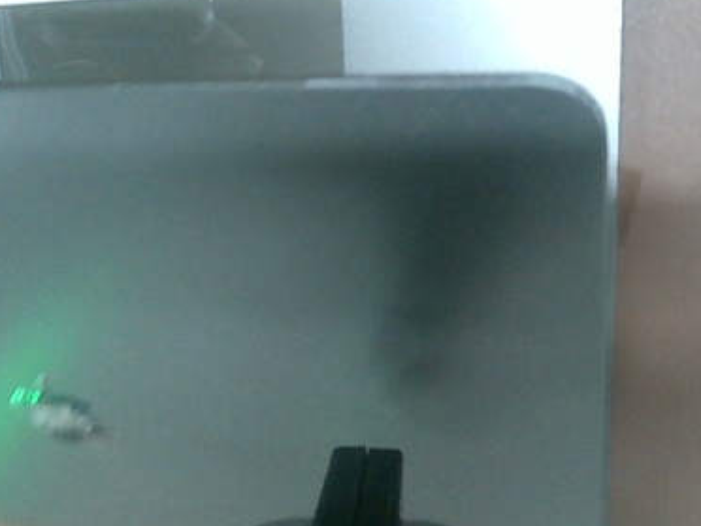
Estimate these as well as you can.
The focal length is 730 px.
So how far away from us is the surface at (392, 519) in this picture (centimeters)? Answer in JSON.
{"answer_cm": 13.0}
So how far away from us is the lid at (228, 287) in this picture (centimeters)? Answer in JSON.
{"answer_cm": 21.3}
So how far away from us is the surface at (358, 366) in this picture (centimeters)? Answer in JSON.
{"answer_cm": 21.4}
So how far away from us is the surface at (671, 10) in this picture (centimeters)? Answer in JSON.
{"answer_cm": 19.7}
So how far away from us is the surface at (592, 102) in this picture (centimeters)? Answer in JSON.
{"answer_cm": 17.7}
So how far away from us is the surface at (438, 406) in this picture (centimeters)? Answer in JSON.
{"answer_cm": 21.3}
